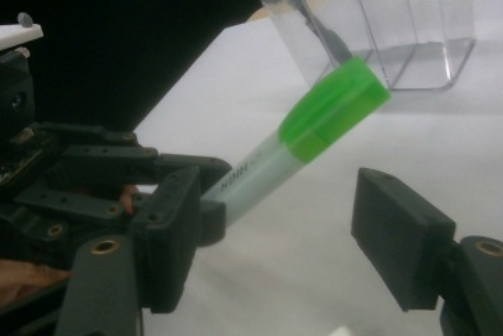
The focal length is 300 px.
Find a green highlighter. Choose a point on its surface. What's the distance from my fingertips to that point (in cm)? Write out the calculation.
Where the fingertips would meet: pixel (273, 185), depth ≈ 11.2 cm
Green highlighter: pixel (350, 93), depth ≈ 10.8 cm
Forward = object depth - fingertip depth = 10.8 - 11.2 = -0.4 cm
Right of the fingertips ≈ 2.7 cm
Down from the fingertips ≈ -3.3 cm
Straight-line distance = √(forward² + right² + down²) = √((-0.4)² + 2.7² + (-3.3)²) = 4.3 cm
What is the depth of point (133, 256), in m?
0.066
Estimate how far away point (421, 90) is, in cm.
22.8
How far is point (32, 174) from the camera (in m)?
0.143
